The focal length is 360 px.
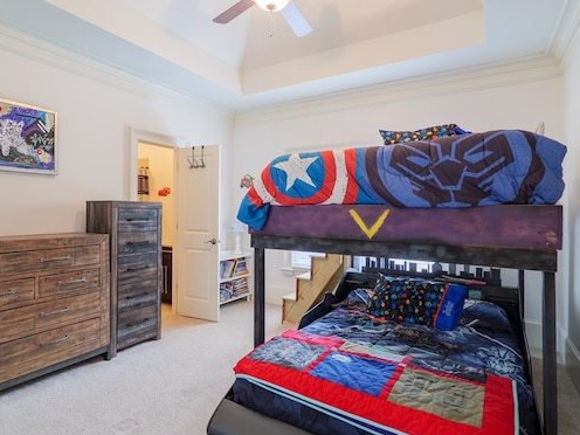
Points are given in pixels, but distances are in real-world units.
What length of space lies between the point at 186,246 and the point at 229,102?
6.50ft

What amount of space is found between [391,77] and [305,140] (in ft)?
4.17

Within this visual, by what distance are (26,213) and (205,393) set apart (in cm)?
209

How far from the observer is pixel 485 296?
307cm

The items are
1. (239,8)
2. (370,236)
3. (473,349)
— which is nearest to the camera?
(370,236)

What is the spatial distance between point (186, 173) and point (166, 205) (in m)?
1.35

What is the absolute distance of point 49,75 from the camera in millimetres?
3024

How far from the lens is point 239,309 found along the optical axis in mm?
4605

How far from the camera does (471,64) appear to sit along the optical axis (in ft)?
11.9

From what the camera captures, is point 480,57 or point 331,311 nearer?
point 331,311

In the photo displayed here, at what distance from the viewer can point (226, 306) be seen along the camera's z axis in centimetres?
471

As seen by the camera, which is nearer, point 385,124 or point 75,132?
point 75,132

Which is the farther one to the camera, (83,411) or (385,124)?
(385,124)

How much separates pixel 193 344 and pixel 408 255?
98.4 inches

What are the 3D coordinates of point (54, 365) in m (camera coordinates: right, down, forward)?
(-1.82, 1.14, 2.70)

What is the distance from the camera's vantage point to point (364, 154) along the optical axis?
1719 millimetres

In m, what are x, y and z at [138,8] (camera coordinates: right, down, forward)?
(-1.36, -1.87, 3.11)

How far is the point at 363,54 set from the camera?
372cm

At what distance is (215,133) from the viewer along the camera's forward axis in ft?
16.1

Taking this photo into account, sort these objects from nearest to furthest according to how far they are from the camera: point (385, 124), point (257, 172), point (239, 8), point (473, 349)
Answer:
1. point (473, 349)
2. point (239, 8)
3. point (385, 124)
4. point (257, 172)

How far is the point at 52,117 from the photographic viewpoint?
302cm

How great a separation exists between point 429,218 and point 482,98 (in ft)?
9.09

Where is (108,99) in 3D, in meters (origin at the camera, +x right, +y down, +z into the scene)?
(-1.83, -1.18, 3.50)
